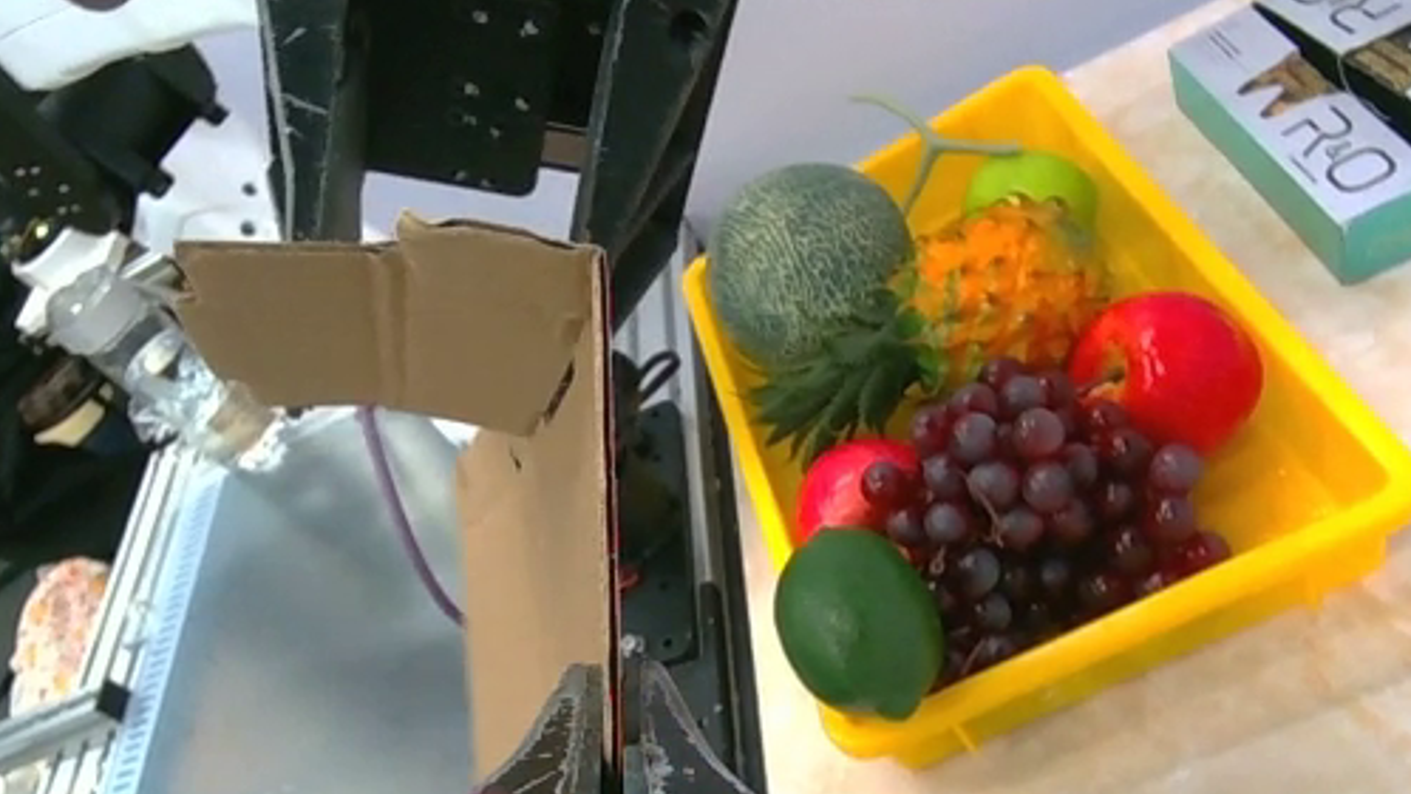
Suppose the image is mirrored across its horizontal midline. Is the red apple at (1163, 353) then left or right of centre?
right
If this photo were rotated 180 degrees, would the red apple end up right of centre?
no
To set a cup down as far from the box at (1350, 185) as possible, which side of the image should it go on, left or right?
left
